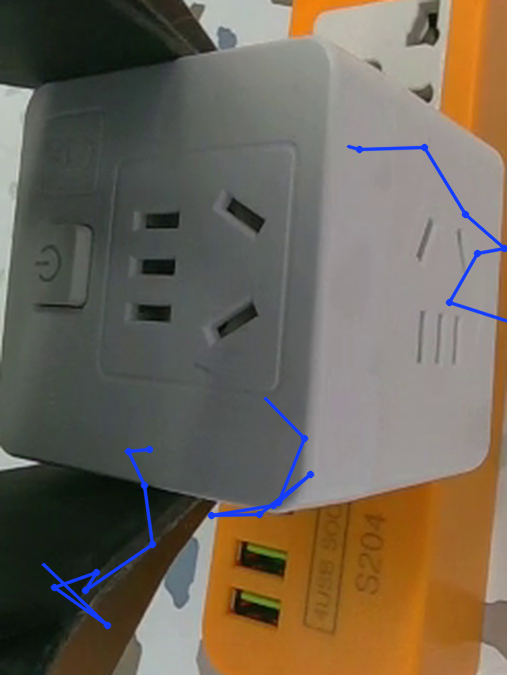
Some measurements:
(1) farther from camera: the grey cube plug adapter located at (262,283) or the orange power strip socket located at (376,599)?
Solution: orange power strip socket
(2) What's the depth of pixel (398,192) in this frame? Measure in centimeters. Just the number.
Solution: 10.8
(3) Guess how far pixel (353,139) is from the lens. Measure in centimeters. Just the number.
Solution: 9.8
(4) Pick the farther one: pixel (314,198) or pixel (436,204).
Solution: pixel (436,204)
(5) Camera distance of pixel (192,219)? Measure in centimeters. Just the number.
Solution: 10.6
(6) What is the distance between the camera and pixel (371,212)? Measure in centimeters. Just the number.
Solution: 10.3
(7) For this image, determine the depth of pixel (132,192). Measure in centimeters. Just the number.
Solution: 11.1
